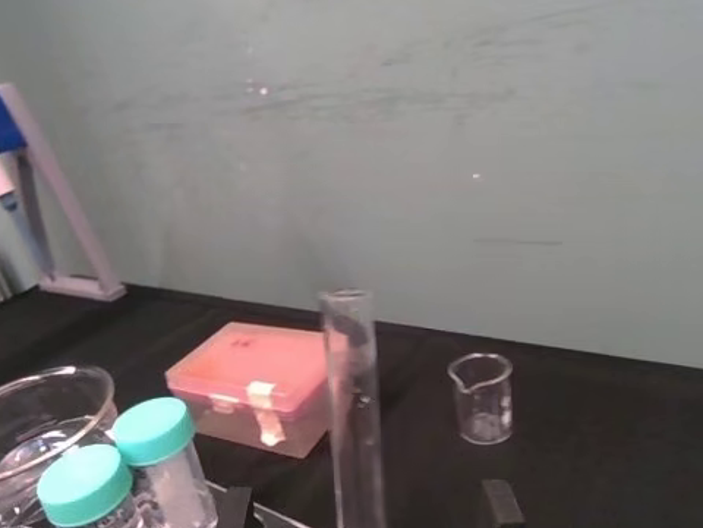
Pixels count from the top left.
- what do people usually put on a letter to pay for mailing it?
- a postage stamp
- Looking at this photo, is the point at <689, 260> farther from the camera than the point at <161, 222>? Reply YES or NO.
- NO
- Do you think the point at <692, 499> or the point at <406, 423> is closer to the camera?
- the point at <692, 499>
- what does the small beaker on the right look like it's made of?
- clear glass
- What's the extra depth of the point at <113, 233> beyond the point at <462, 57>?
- 55.6 cm
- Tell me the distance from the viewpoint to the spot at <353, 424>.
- 20.5 cm
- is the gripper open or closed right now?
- it's open, with its two fingers spread apart.
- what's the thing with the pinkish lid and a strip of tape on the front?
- it's a plastic storage box.
